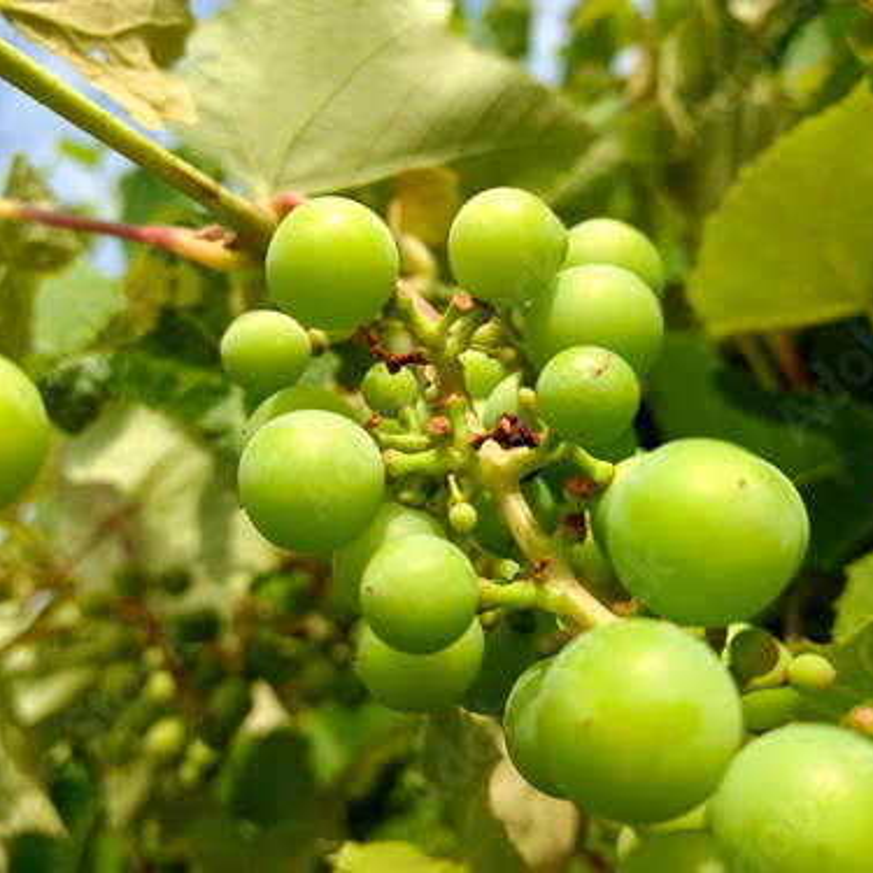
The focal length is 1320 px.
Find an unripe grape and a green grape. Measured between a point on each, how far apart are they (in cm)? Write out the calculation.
Unripe grape: pixel (704, 531), depth ≈ 10.3 cm
Green grape: pixel (639, 720), depth ≈ 9.5 cm
Gap across the image ≈ 1.4 cm
Depth gap = 10.3 - 9.5 = 0.8 cm
Total distance = sqrt(gap across the image^2 + depth gap^2) = sqrt(1.4^2 + 0.8^2) = 1.6 cm
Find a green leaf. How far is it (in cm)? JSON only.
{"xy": [815, 217], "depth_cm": 18.8}
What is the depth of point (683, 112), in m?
0.24
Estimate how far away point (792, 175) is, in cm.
18.2
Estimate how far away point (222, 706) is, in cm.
21.7
